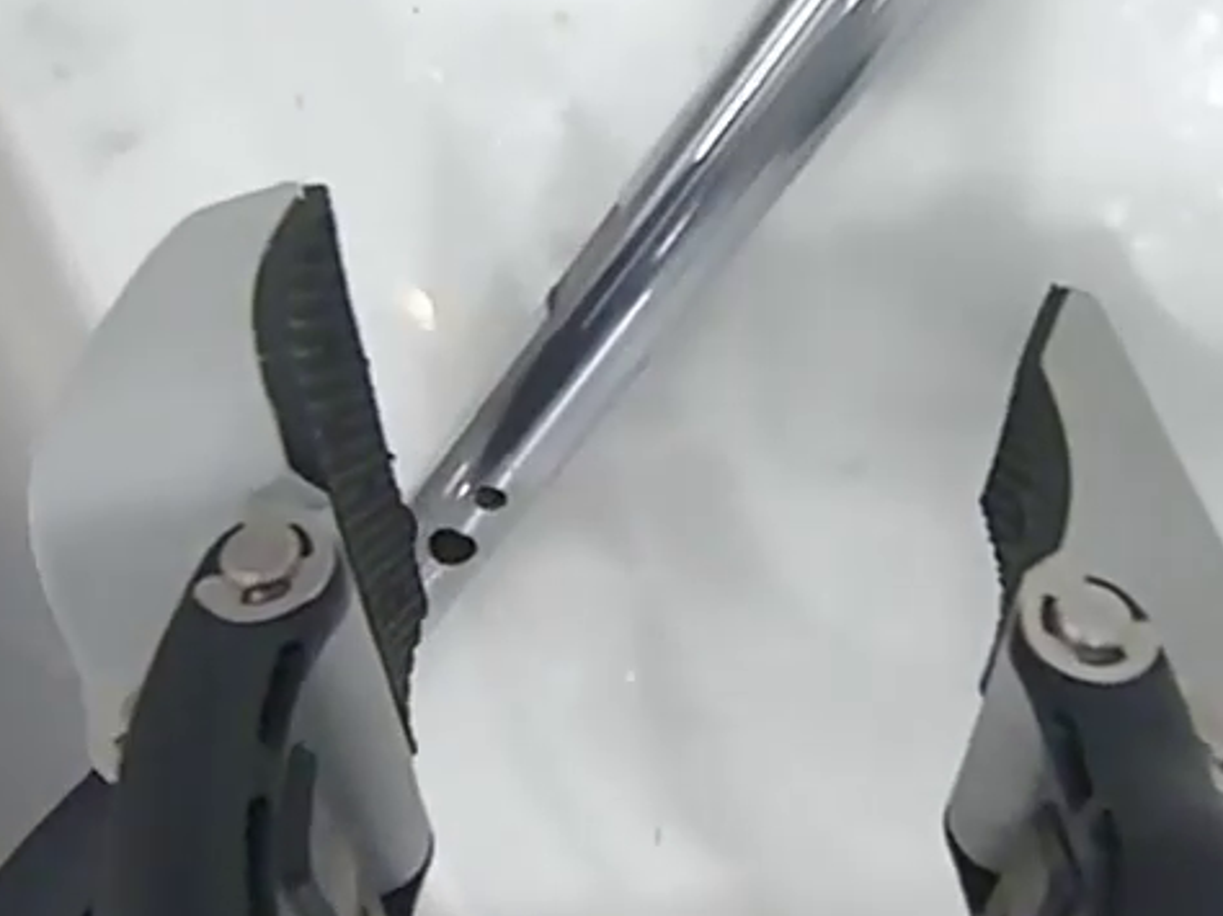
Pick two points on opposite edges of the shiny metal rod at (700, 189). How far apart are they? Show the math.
True span ≈ 1.4 cm
Opposite edges: (650, 153), (755, 229)
Span in the image = sqrt((755 - 650)^2 + (229 - 153)^2) = 130 px
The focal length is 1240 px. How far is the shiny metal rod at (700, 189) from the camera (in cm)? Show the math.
Depth = focal length * true span / span in the image = 1240 * 1.4 / 130 = 13.4 cm
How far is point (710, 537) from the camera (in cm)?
15.5
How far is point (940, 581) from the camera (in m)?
0.15
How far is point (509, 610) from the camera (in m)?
0.17
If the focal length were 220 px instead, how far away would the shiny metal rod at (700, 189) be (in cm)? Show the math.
Depth = focal length * true span / span in the image = 220 * 1.4 / 130 = 2.4 cm
